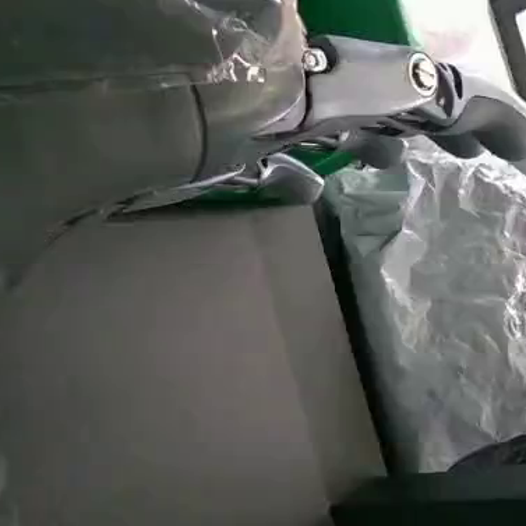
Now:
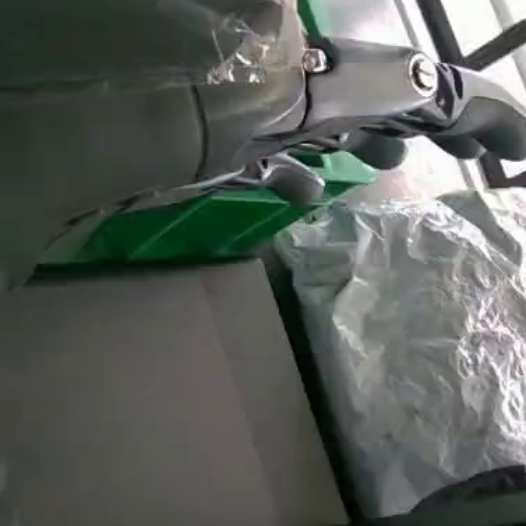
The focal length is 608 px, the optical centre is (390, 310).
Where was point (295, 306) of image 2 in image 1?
[342, 255]
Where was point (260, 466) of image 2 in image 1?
[305, 419]
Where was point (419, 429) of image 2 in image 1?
[463, 388]
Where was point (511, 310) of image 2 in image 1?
out of view
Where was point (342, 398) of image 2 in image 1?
[386, 352]
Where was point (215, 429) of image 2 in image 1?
[262, 379]
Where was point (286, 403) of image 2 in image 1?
[332, 356]
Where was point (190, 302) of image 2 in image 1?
[240, 247]
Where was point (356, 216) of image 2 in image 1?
[408, 164]
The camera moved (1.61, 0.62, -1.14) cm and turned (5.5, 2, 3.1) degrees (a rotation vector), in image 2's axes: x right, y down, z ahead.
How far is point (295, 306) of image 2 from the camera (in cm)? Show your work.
Same point in image 1: (342, 255)
Lens distortion: small
Corrected for the turn = (342, 255) rotated by (-5.5, -2, -3.1) degrees = (319, 317)
Disparity in x = 319 − 295 = 24 px
Pixels from centre = 319 − 390 = -71 px
Depth = (focal length × move right − pixels from centre × move ahead) ÷ disparity = (608 × 1.61 − (-71) × (-1.14)) ÷ 24 = (978.88 − 80.94) ÷ 24 = 897.94 ÷ 24 = 37.4 cm
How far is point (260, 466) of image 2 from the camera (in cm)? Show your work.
Same point in image 1: (305, 419)
Lens distortion: small
Corrected for the turn = (305, 419) rotated by (-5.5, -2, -3.1) degrees = (289, 486)
Disparity in x = 289 − 260 = 29 px
Pixels from centre = 289 − 390 = -101 px
Depth = (focal length × move right − pixels from centre × move ahead) ÷ disparity = (608 × 1.61 − (-101) × (-1.14)) ÷ 29 = (978.88 − 115.14) ÷ 29 = 863.74 ÷ 29 = 29.8 cm
